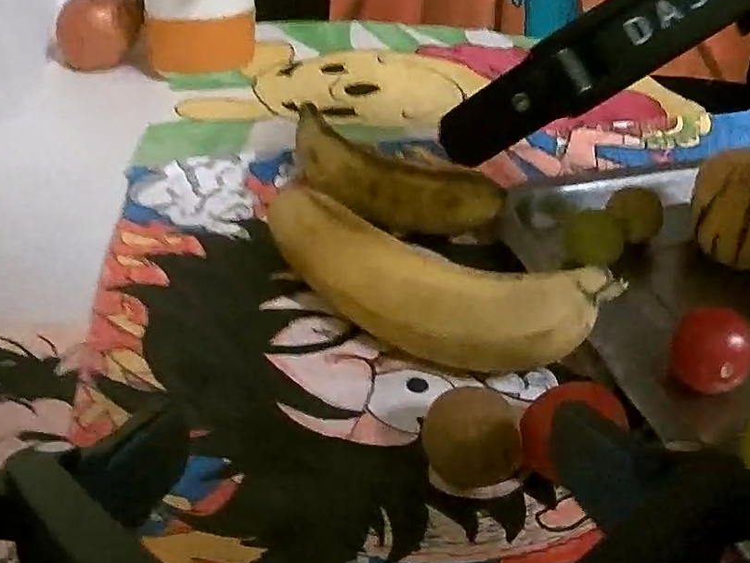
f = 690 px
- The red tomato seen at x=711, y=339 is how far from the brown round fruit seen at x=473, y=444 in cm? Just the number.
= 9.1
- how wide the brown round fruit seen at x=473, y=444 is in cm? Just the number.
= 2.6
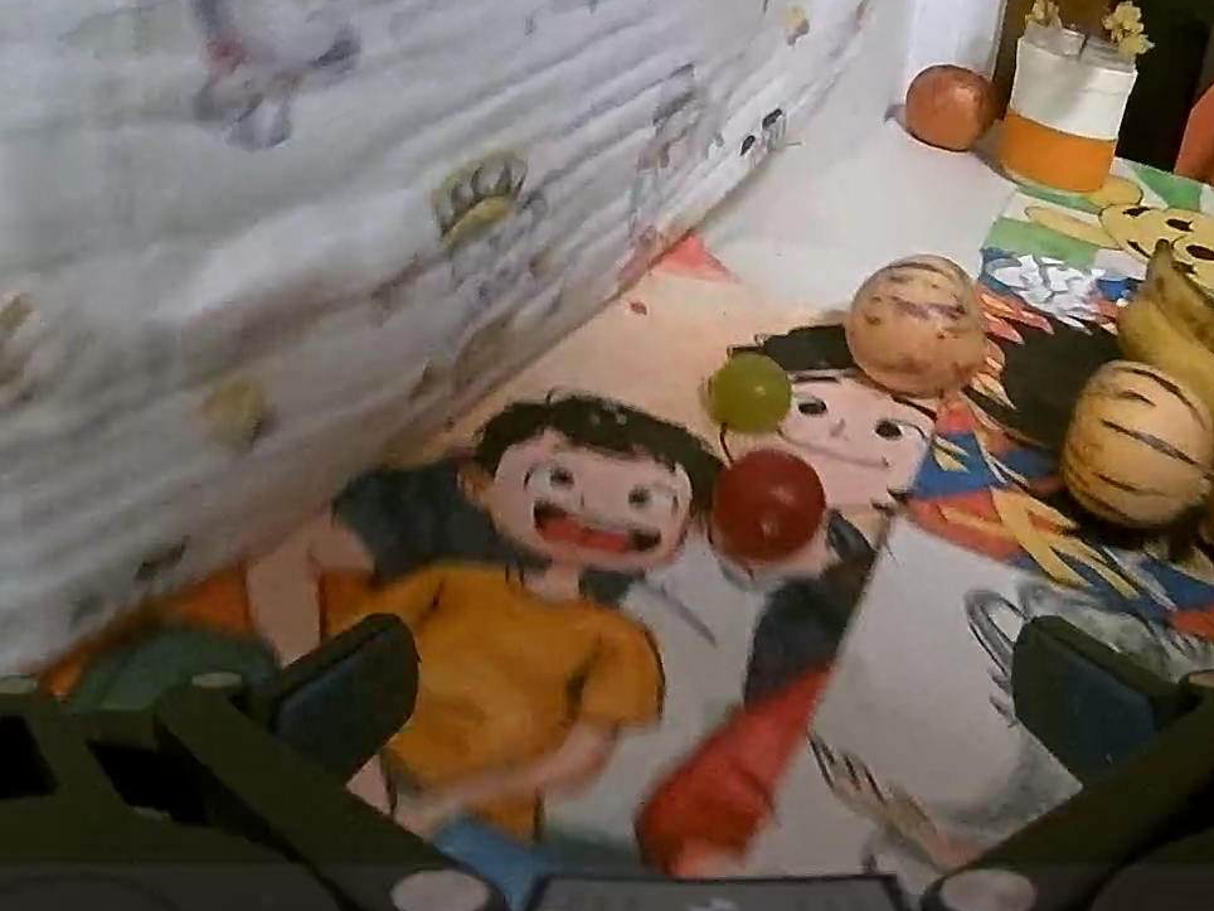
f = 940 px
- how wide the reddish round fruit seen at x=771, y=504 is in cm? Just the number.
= 3.1
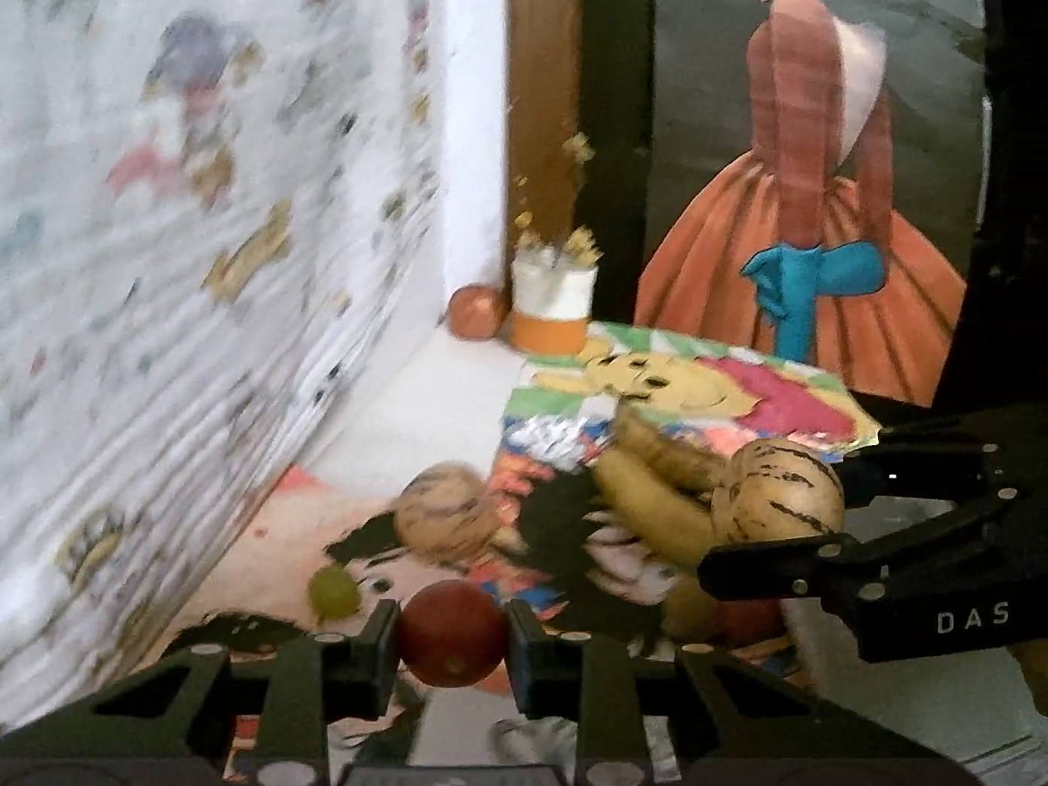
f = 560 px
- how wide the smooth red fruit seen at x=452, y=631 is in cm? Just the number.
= 2.7
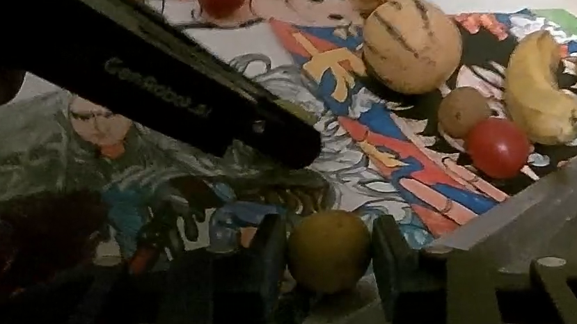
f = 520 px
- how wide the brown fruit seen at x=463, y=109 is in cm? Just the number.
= 2.8
